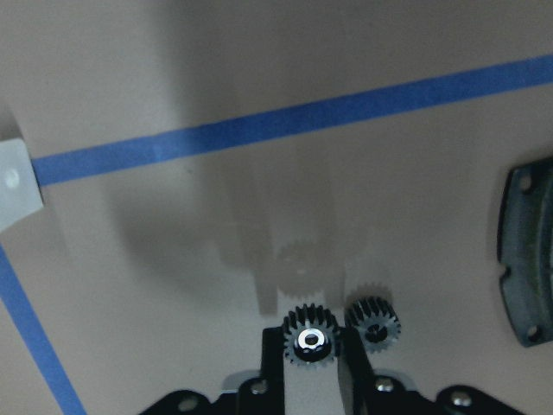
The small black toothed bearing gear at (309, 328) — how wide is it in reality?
19 mm
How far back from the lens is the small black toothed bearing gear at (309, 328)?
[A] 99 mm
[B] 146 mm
[B] 146 mm
